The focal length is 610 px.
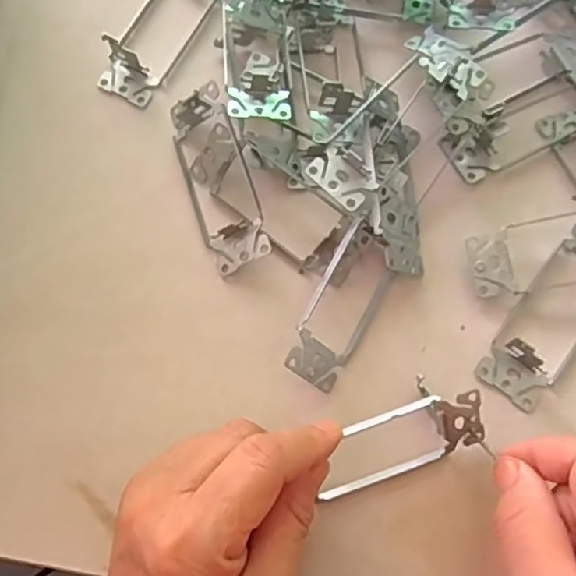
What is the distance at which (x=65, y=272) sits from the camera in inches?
13.01

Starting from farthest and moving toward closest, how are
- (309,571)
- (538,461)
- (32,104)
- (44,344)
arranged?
(32,104)
(44,344)
(309,571)
(538,461)

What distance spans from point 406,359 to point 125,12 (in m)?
0.265

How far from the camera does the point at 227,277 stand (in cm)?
32.5

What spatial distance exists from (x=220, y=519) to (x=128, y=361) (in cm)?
11.7

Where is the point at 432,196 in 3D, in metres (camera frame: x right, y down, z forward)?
(0.078, -0.049, 0.336)

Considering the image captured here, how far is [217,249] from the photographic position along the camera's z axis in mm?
327

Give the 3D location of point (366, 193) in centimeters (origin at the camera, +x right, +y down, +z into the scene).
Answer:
(3.9, -4.7, 30.8)

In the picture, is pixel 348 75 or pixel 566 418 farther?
pixel 348 75

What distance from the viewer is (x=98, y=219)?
337 mm

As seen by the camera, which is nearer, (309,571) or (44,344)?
(309,571)

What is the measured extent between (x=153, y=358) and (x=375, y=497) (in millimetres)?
130

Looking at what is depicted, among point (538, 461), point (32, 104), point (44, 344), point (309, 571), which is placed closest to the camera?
point (538, 461)

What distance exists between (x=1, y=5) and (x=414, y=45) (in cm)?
24.6

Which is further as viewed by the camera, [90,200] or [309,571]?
[90,200]

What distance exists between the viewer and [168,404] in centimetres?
30.8

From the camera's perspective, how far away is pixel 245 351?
1.039 ft

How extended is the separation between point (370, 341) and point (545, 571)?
12.8cm

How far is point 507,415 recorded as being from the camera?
308 millimetres

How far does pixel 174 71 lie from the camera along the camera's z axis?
14.09 inches

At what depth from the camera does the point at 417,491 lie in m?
0.300

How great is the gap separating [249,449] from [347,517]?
0.083 m

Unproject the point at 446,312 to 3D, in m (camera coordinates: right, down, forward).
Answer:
(0.082, 0.013, 0.323)
